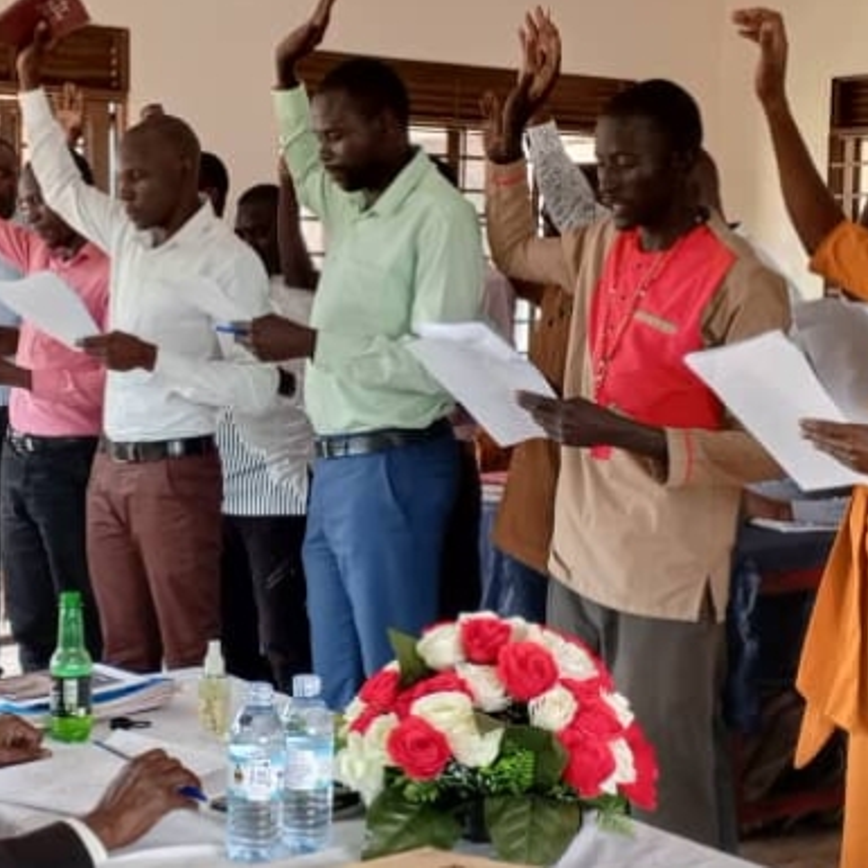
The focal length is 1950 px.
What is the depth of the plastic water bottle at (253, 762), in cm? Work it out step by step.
Edges: (256, 682), (251, 863)
True span ≈ 19.7 cm
Span in the image = √((256 − 251)² + (863 − 682)²) = 181 px
Depth = focal length × true span / span in the image = 1950 × 19.7 / 181 = 212.2 cm
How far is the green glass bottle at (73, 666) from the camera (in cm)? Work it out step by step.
Edges: (74, 590), (70, 743)
True span ≈ 21.1 cm
Span in the image = √((74 − 70)² + (743 − 590)²) = 153 px
Depth = focal length × true span / span in the image = 1950 × 21.1 / 153 = 268.9 cm
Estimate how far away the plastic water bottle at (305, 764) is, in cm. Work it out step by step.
Edges: (312, 673), (306, 854)
True span ≈ 20.1 cm
Span in the image = √((312 − 306)² + (854 − 673)²) = 181 px
Depth = focal length × true span / span in the image = 1950 × 20.1 / 181 = 216.5 cm
